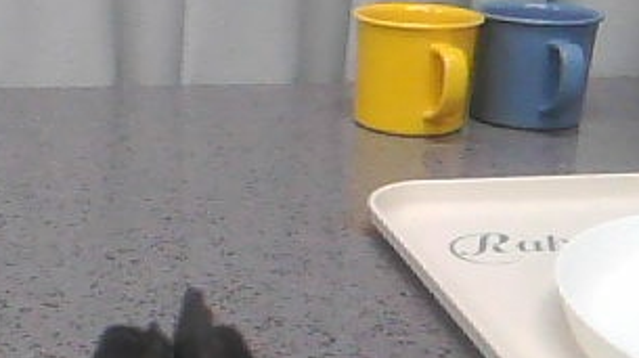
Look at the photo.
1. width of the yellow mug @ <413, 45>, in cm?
7.1 centimetres, roughly.
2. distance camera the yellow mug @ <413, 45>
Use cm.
Roughly 58.9 centimetres.
